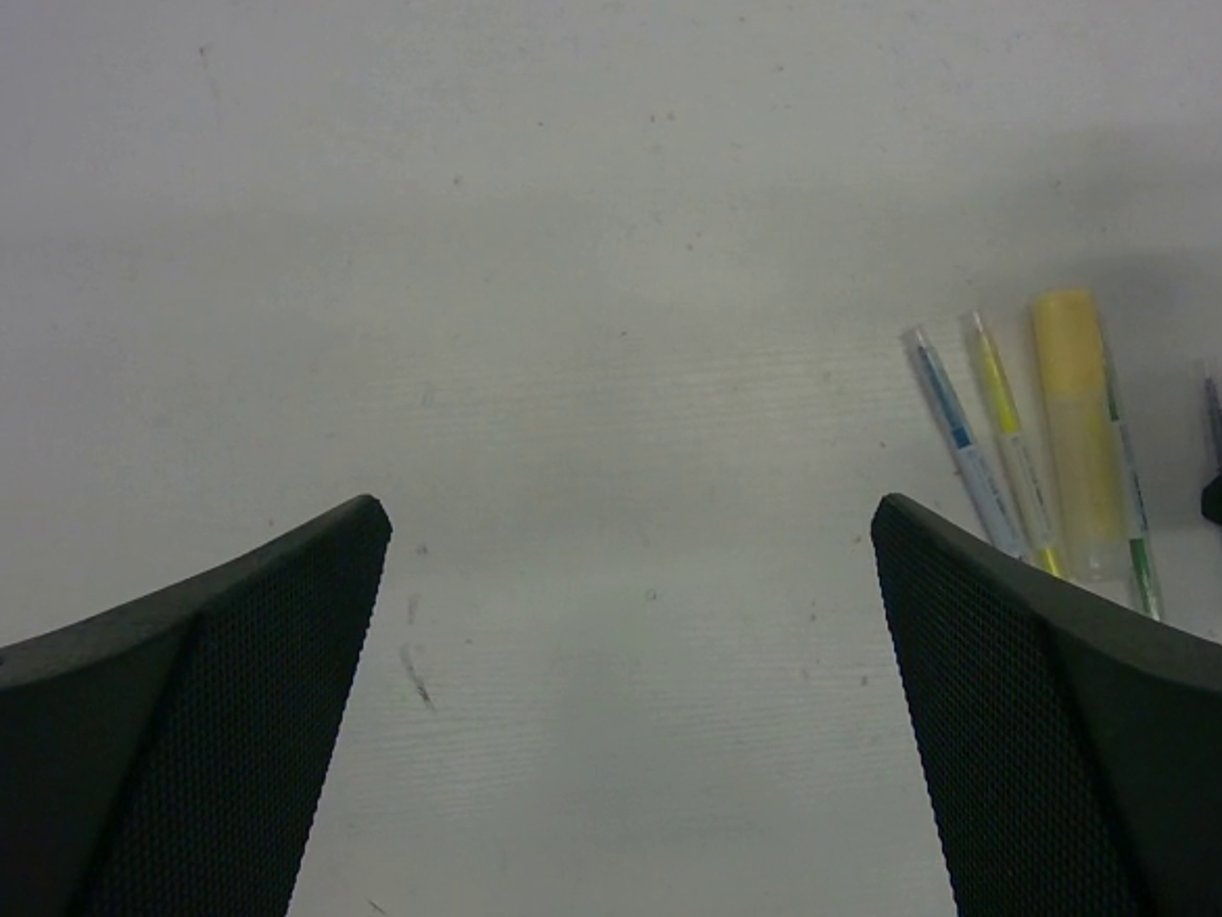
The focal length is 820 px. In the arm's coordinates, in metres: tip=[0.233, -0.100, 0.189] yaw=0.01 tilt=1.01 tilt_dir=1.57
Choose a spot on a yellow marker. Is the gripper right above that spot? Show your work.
Yellow marker: at (1081, 418)
Where the gripper would land: (631, 561)
Offset right in the image ≈ 0.180 m
Offset up in the image ≈ 0.056 m
Image right, in the arm's axes = (cos(yaw), sin(yaw)) = (cos(0.01), sin(0.01)) = (1.000, 0.010)
Image up, in the arm's axes = (-sin(yaw), cos(yaw)) = (-0.010, 1.000)
Move = offset right · image right + offset up · image up = 0.180 · (1.000, 0.010) + 0.056 · (-0.010, 1.000) = (0.179, 0.058) m
New position = tip + move = (0.233, -0.100) + (0.179, 0.058) = (0.412, -0.042) m
Distance to move = √(0.179² + 0.058²) = 0.188 m
Lined up (within 0.02 m)? 0.188 ≥ 0.02, so no
